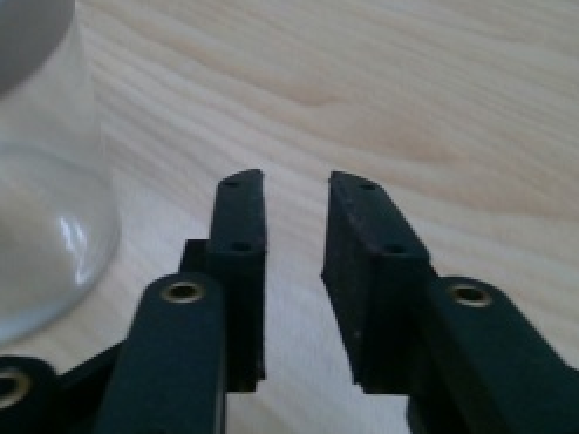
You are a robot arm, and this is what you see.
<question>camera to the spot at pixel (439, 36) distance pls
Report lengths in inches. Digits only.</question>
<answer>9.7</answer>
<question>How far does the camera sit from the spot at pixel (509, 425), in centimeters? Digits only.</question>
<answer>5.2</answer>
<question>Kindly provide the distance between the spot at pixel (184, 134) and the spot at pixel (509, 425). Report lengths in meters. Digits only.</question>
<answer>0.158</answer>
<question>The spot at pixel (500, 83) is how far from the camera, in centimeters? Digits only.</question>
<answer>22.9</answer>
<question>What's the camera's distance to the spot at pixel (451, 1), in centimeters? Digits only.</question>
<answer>26.8</answer>
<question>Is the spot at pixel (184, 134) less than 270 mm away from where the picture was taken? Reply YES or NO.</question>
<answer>YES</answer>
